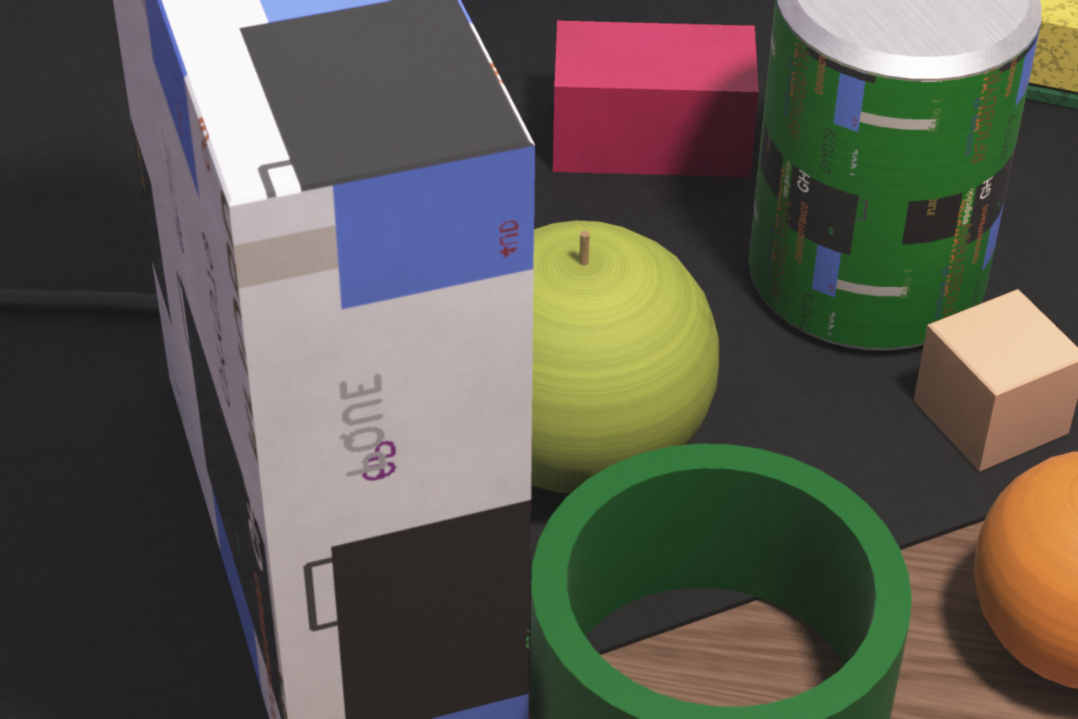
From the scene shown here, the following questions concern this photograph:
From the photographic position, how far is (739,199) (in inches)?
28.57

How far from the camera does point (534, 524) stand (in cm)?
62.5

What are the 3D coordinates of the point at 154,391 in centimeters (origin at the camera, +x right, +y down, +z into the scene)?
(-11.4, 0.9, 66.1)

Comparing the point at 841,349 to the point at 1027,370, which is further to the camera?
the point at 841,349

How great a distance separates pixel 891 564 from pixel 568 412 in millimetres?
94

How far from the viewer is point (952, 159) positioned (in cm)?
62.1

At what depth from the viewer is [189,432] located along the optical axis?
0.630m

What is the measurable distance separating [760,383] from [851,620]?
0.358 feet

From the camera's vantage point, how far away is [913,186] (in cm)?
62.5

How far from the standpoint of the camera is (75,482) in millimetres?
634

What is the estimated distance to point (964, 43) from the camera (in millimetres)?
604

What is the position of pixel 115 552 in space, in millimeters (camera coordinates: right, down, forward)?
(-117, 53, 616)

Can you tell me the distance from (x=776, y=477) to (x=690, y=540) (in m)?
0.035

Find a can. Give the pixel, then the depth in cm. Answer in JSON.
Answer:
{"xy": [886, 161], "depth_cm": 62.0}

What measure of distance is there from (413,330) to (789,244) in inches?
9.17

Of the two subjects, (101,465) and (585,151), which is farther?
(585,151)

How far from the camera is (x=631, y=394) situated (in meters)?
0.587

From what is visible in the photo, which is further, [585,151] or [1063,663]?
[585,151]
